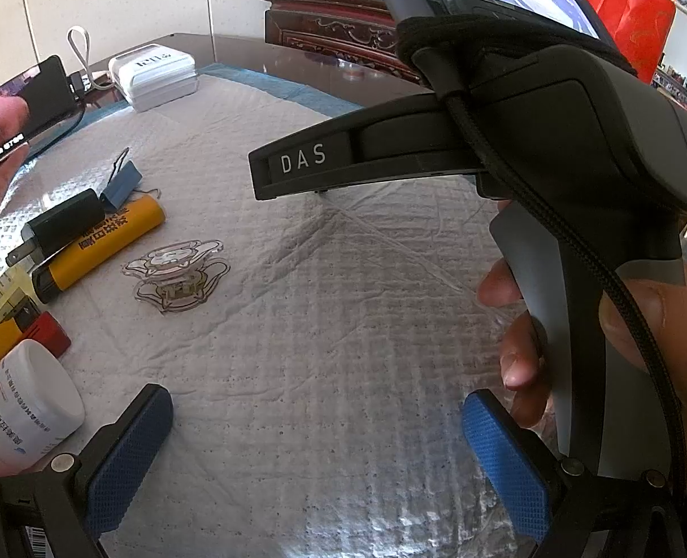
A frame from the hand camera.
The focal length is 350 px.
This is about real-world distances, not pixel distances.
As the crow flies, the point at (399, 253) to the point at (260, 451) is 0.102m.
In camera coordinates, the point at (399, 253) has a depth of 0.156m.
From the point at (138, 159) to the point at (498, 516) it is 0.275m.
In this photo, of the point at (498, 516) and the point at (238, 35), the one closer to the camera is the point at (498, 516).
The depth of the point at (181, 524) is 0.078m.
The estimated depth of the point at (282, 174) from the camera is 0.109m.
